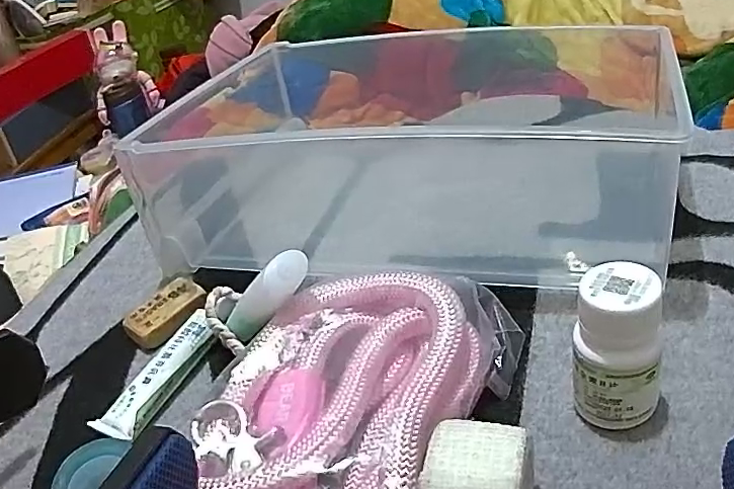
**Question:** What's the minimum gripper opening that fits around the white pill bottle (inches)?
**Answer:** Probably around 1 in.

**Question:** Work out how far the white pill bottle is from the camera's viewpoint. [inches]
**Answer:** Maybe 7 in.

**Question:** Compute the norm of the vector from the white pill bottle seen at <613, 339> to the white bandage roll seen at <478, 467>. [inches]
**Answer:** Somewhere around 2 in.

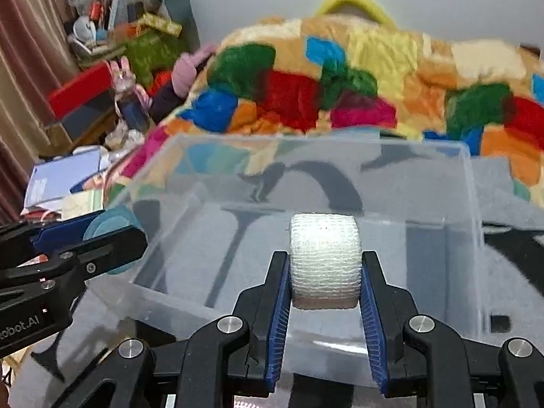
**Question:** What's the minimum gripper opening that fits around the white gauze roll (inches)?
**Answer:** Probably around 1 in.

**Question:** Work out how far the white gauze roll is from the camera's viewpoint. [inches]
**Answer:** Maybe 4 in.

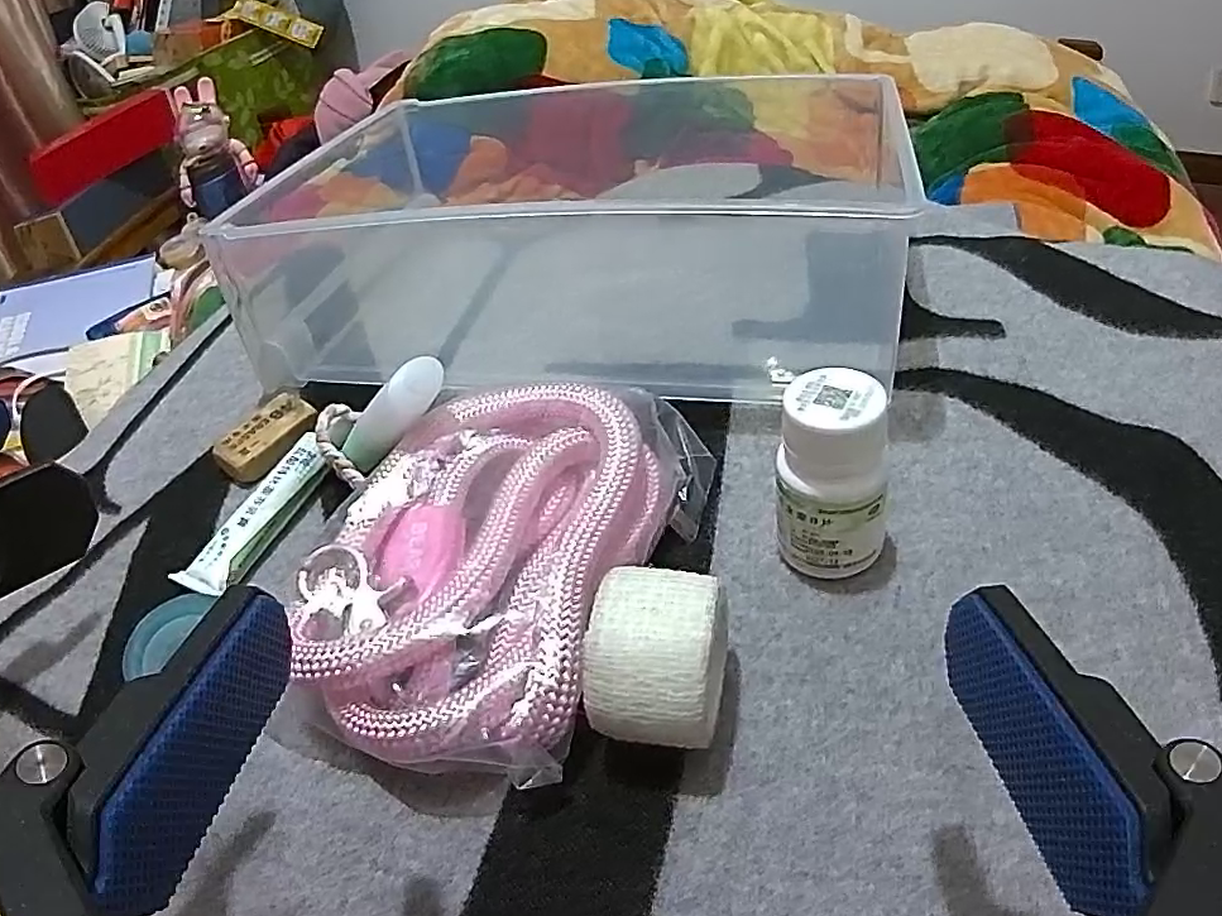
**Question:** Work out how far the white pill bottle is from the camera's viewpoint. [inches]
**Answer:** Maybe 7 in.

